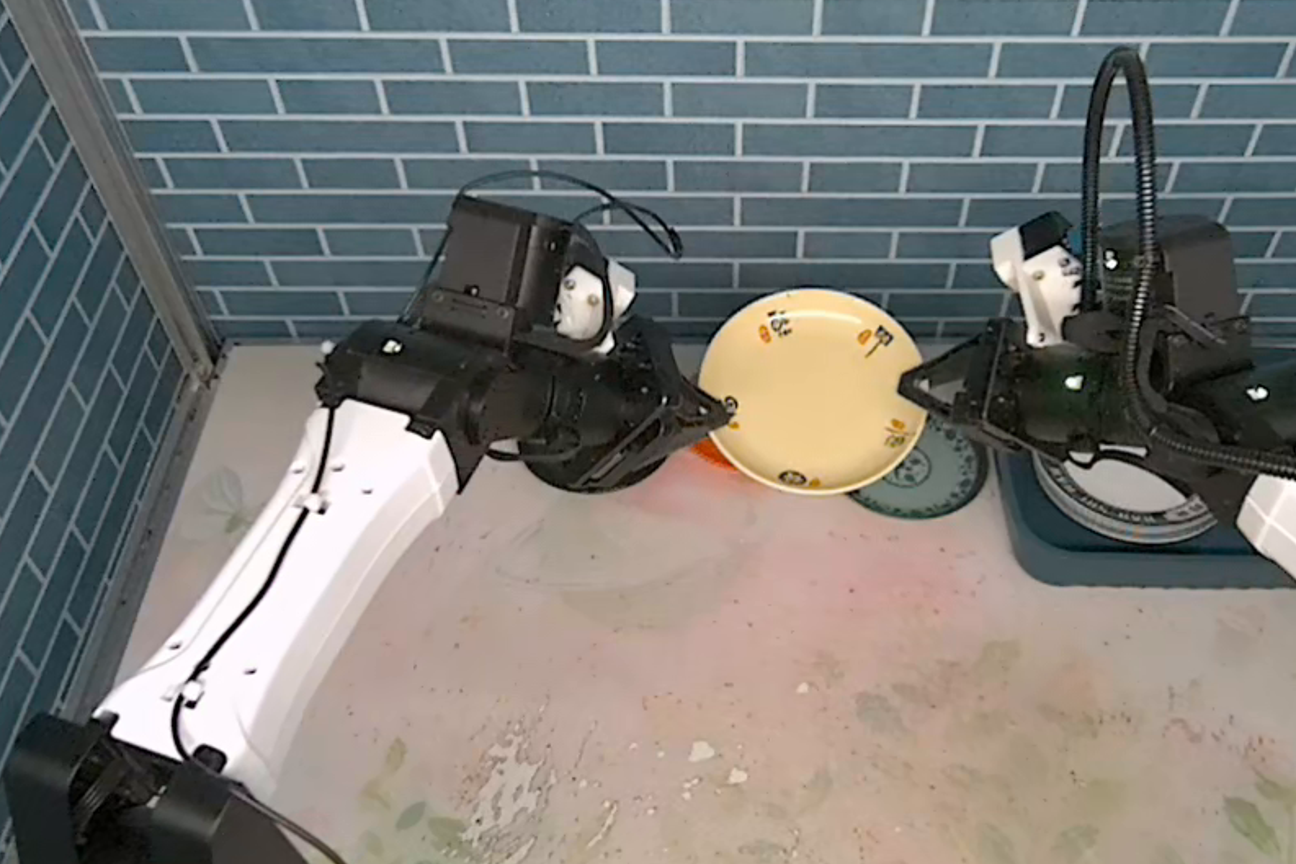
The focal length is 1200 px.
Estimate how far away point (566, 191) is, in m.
1.14
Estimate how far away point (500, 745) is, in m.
0.96
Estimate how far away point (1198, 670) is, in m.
1.01
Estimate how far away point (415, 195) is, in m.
1.15
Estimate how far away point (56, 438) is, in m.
1.02
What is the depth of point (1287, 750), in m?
0.96
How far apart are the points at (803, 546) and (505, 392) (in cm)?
53.1
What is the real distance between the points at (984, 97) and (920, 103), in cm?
5.6
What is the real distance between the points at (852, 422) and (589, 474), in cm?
18.4
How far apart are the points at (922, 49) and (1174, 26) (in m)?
0.21
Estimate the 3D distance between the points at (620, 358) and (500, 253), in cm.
12.2
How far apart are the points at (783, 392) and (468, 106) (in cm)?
46.8
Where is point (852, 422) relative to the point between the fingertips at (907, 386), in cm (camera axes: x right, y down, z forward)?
-3.7, 2.4, 0.0
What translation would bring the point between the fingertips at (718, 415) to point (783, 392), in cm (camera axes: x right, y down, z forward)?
4.4, -1.6, 0.8
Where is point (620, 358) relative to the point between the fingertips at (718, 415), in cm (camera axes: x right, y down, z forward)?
-5.8, -3.2, -7.7
